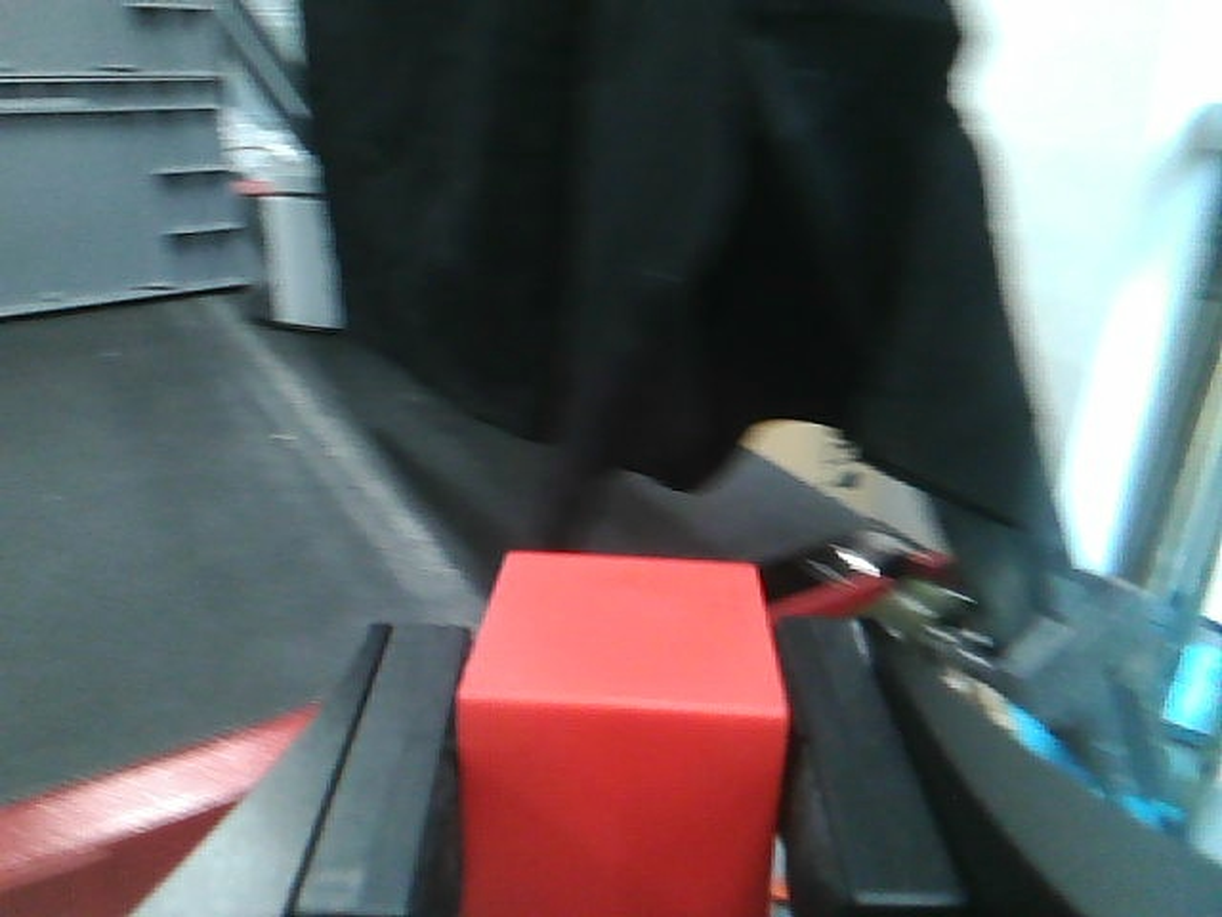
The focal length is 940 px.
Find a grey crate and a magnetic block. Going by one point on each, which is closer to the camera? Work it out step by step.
Grey crate: at (48, 37), depth: about 104.5 cm
Magnetic block: at (625, 715), depth: about 8.7 cm
Comparison: 8.7 < 104.5
Closer: magnetic block
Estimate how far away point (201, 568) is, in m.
0.595
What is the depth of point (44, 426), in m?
0.763
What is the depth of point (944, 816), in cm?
7.7
